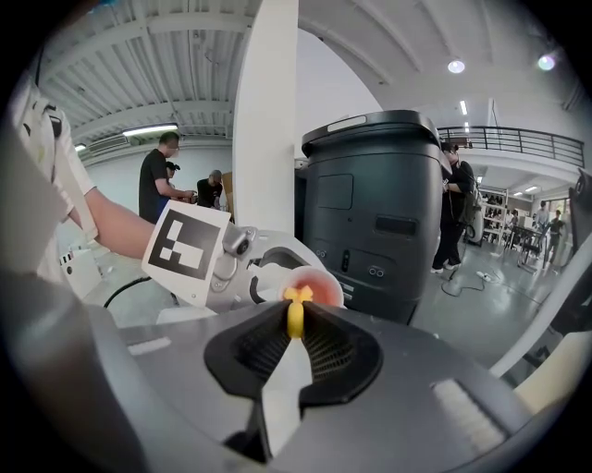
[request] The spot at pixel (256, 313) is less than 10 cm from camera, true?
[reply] Yes
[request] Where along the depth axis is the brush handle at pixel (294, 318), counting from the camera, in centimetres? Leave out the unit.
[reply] 9.4
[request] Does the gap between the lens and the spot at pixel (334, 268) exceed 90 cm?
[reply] No
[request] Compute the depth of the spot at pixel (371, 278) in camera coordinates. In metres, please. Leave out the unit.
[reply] 0.431
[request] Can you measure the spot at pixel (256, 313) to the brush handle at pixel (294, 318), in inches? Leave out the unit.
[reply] 1.3
